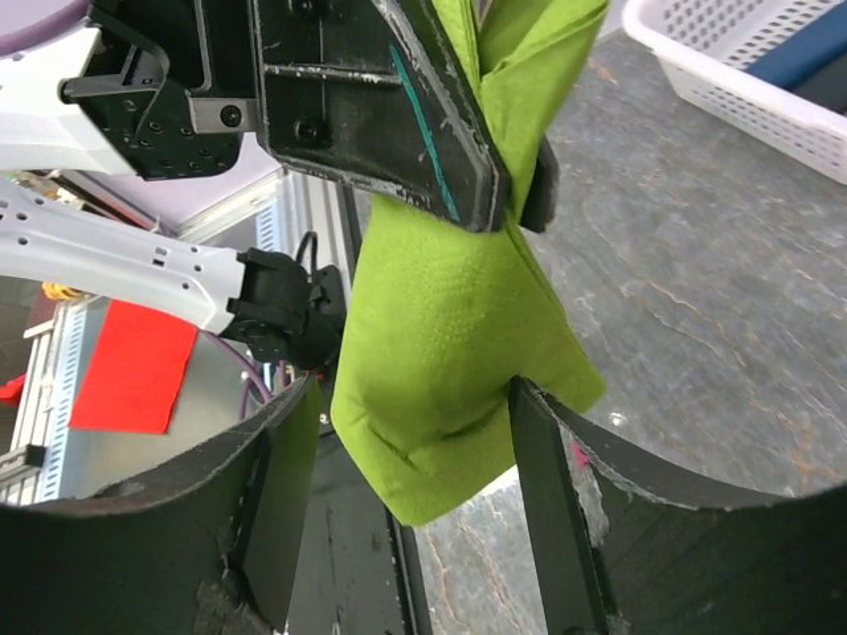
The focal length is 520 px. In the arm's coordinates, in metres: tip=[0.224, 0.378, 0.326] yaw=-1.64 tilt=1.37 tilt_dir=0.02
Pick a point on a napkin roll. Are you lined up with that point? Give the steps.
Napkin roll: at (450, 318)
Spot straight below the gripper: (414, 390)
Gap right in the picture ≈ 0.021 m
Gap up in the picture ≈ 0.007 m
Picture right, in the arm's axes = (cos(yaw), sin(yaw)) = (cos(-1.64), sin(-1.64)) = (-0.069, -0.998)
Picture up, in the arm's axes = (-sin(yaw), cos(yaw)) = (0.998, -0.069)
Move = gap right × picture right + gap up × picture up = 0.021 × (-0.069, -0.998) + 0.007 × (0.998, -0.069) = (0.006, -0.021) m
New position = tip + move = (0.224, 0.378) + (0.006, -0.021) = (0.230, 0.357) m
Distance to move = √(0.006² + (-0.021)²) = 0.022 m
Lined up (within 0.02 m)? 0.022 ≥ 0.02, so no
